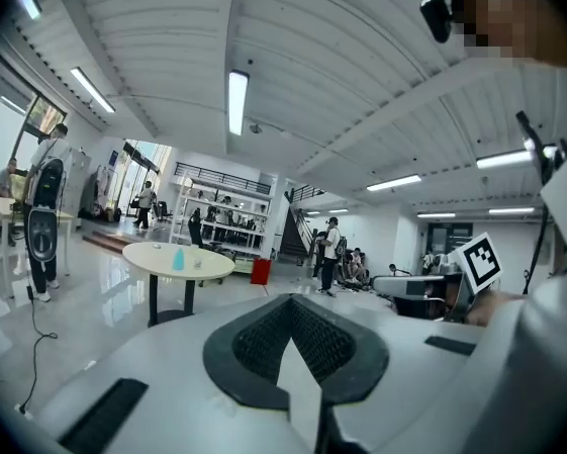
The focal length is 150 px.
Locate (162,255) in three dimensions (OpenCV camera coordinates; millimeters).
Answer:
(-1025, 246, 1094)

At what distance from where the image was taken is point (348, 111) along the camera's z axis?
164.2 centimetres

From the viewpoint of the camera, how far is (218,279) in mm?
2648

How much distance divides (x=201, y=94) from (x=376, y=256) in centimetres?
616.5

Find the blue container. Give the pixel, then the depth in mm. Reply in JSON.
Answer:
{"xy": [179, 259], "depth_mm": 926}

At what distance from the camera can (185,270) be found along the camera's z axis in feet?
3.113

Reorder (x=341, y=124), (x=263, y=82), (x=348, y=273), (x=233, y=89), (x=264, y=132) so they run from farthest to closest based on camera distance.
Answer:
(x=348, y=273) > (x=264, y=132) > (x=341, y=124) > (x=263, y=82) > (x=233, y=89)

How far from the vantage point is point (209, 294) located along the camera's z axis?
6.872ft

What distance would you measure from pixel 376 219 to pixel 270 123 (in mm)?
4708

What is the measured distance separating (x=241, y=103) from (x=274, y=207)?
2499 millimetres

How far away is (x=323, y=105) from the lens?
5.423ft

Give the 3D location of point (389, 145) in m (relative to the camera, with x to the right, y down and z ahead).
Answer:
(1.730, -1.332, 1.996)

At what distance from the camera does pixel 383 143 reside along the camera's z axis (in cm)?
200.6

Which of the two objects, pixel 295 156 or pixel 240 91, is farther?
pixel 295 156

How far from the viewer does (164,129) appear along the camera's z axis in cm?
271.2

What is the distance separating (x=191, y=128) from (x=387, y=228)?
6182mm

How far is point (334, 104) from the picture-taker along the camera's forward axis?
1.589m

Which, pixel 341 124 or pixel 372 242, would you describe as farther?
pixel 372 242
